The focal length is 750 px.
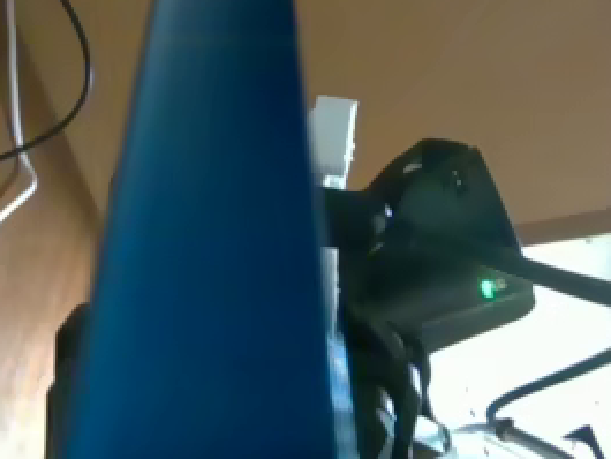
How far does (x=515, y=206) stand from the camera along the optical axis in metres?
0.97

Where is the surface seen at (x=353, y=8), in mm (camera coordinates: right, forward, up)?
(53, 830, 247)

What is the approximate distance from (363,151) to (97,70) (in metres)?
0.34

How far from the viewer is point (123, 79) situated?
0.89 m

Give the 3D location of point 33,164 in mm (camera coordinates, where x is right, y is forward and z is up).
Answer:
(-304, 810, 72)

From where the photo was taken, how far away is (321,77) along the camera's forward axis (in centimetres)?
87.6

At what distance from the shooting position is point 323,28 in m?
0.84

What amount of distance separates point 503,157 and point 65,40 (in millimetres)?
549

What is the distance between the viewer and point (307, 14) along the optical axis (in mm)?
834

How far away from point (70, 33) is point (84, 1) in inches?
1.78

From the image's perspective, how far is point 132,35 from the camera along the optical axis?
85.6 centimetres

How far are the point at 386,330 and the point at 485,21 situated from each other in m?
0.64

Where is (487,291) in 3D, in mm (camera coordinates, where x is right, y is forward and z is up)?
(63, 273, -22)

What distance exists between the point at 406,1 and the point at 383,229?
614 mm

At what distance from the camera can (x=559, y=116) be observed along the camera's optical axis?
909mm

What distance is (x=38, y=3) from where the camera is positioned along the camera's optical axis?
838 millimetres

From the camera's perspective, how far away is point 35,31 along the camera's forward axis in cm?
85.3
